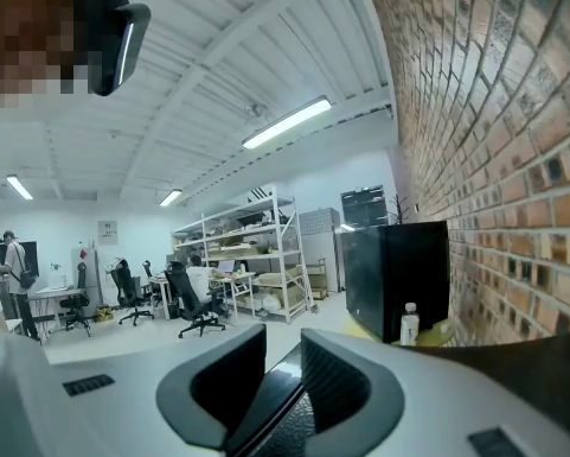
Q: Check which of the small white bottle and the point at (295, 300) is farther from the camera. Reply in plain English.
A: That would be the point at (295, 300).
